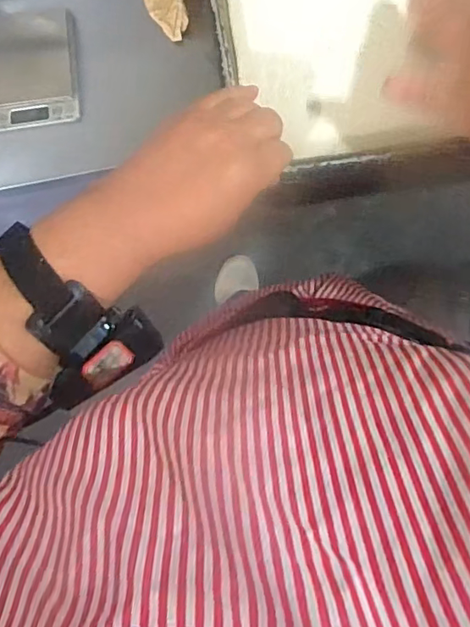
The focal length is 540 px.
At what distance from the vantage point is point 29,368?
30.9 centimetres

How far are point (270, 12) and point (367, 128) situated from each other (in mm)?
115

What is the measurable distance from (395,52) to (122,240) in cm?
23.8

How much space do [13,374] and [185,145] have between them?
0.514 feet

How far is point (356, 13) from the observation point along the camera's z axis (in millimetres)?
367

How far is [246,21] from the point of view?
0.371 m

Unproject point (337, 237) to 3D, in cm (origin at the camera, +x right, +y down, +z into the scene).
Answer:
(24.9, -19.9, 133.7)

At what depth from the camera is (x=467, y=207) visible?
1.218m

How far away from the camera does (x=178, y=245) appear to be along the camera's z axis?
0.319 m

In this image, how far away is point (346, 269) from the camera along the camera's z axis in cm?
134.7

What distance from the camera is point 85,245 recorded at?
29.4 centimetres

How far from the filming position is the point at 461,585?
197 mm

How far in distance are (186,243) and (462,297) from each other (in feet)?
3.647

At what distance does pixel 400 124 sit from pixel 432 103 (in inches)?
2.05

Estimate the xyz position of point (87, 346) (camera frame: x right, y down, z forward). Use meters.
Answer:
(-0.088, 0.016, 0.333)

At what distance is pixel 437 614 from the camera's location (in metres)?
0.194

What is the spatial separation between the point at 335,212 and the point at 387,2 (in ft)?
3.153

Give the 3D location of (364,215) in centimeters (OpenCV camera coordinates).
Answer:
(31.0, -24.7, 130.4)
